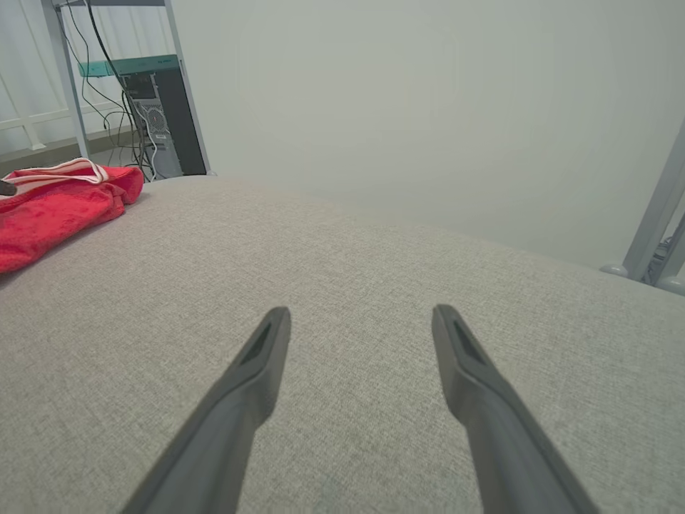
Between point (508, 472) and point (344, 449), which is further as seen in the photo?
point (344, 449)

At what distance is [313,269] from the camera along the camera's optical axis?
0.263 meters

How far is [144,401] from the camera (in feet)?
0.548

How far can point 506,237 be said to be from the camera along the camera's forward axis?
22.34 inches

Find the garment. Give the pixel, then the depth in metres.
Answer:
[6, 220], 0.296 metres

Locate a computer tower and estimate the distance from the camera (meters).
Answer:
(157, 121), 1.344 meters

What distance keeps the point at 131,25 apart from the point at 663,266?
8.139ft

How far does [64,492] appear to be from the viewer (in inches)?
5.26

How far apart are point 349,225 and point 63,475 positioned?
27.3 centimetres

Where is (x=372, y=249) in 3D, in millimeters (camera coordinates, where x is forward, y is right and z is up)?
(293, 24, 6)

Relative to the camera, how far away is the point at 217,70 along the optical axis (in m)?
0.800

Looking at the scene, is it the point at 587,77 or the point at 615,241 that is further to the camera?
the point at 615,241

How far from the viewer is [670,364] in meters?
0.168

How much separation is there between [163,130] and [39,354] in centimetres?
135.9

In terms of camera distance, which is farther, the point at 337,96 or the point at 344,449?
the point at 337,96

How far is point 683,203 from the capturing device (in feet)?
1.388

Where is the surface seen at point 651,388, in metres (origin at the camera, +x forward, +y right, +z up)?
(0.154, 0.148, -0.062)

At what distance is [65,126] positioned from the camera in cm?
177.3

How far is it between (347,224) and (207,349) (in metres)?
0.194
